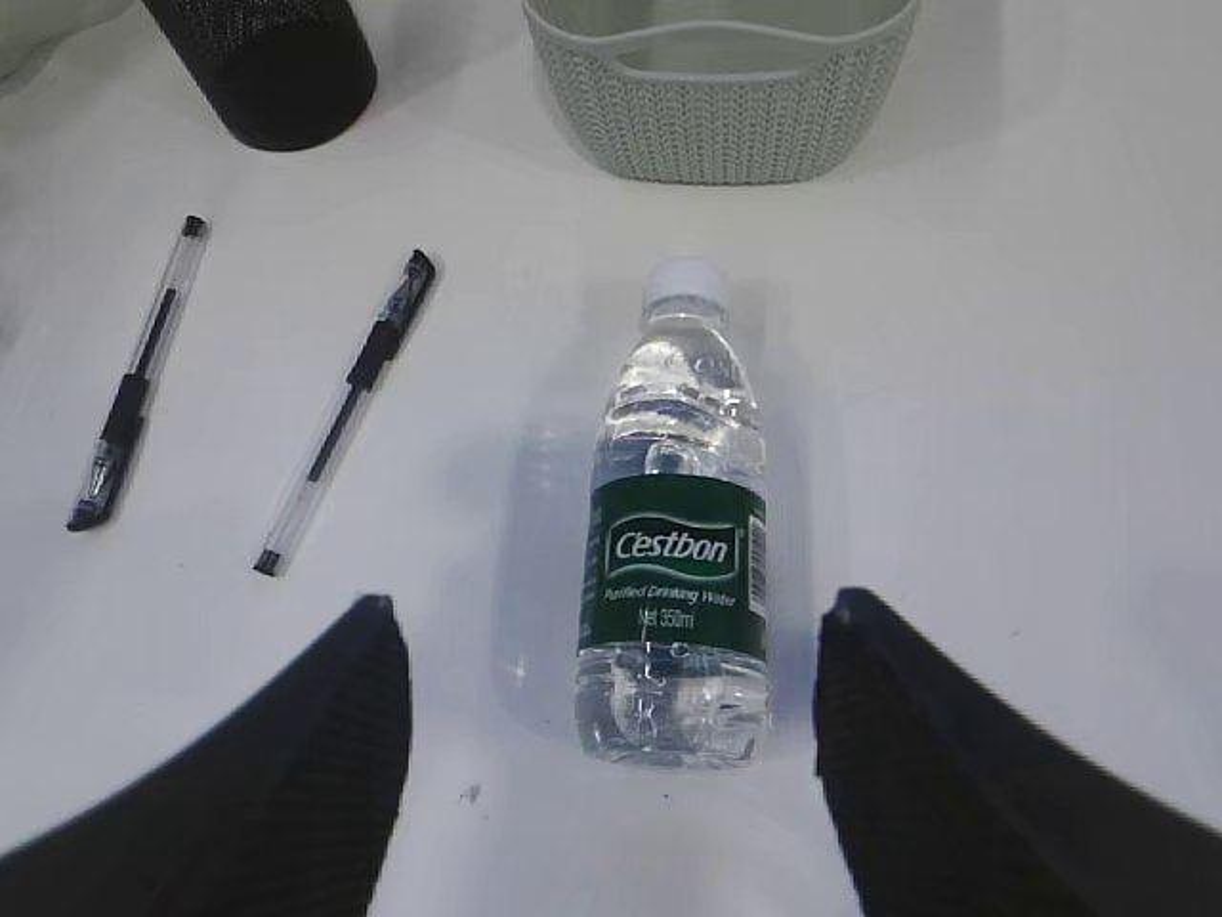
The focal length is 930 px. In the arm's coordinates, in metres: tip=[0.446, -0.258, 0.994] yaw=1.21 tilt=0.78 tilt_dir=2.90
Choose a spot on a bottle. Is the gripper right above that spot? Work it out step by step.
Bottle: pixel (673, 663)
Going straight down, the gripper lands at: (665, 700)
Offset right in the image: about 0.002 m
Offset up in the image: about 0.011 m
Image right, in the arm's axes = (cos(yaw), sin(yaw)) = (cos(1.21), sin(1.21)) = (0.353, 0.936)
Image up, in the arm's axes = (-sin(yaw), cos(yaw)) = (-0.936, 0.353)
Move = offset right * image right + offset up * image up = 0.002 * (0.353, 0.936) + 0.011 * (-0.936, 0.353) = (-0.010, 0.006) m
Target = tip + move = (0.446, -0.258) + (-0.010, 0.006) = (0.436, -0.252) m
Length of the move = sqrt((-0.010)^2 + 0.006^2) = 0.012 m
Lined up (within 0.02 m)? 0.012 < 0.02, so yes
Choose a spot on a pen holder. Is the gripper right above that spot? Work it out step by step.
Pen holder: pixel (287, 71)
Going straight down, the gripper lands at: (665, 700)
Offset right in the image: about -0.158 m
Offset up in the image: about 0.273 m
Image right, in the arm's axes = (cos(yaw), sin(yaw)) = (cos(1.21), sin(1.21)) = (0.353, 0.936)
Image up, in the arm's axes = (-sin(yaw), cos(yaw)) = (-0.936, 0.353)
Move = offset right * image right + offset up * image up = -0.158 * (0.353, 0.936) + 0.273 * (-0.936, 0.353) = (-0.311, -0.052) m
Target = tip + move = (0.446, -0.258) + (-0.311, -0.052) = (0.135, -0.310) m
Length of the move = sqrt((-0.311)^2 + (-0.052)^2) = 0.315 m
Lined up (within 0.02 m)? 0.315 >= 0.02, so no
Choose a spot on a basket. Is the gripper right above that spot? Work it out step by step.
Basket: pixel (676, 90)
Going straight down, the gripper lands at: (665, 700)
Offset right in the image: about 0.012 m
Offset up in the image: about 0.216 m
Image right, in the arm's axes = (cos(yaw), sin(yaw)) = (cos(1.21), sin(1.21)) = (0.353, 0.936)
Image up, in the arm's axes = (-sin(yaw), cos(yaw)) = (-0.936, 0.353)
Move = offset right * image right + offset up * image up = 0.012 * (0.353, 0.936) + 0.216 * (-0.936, 0.353) = (-0.198, 0.087) m
Target = tip + move = (0.446, -0.258) + (-0.198, 0.087) = (0.248, -0.171) m
Length of the move = sqrt((-0.198)^2 + 0.087^2) = 0.216 m
Lined up (within 0.02 m)? 0.216 >= 0.02, so no
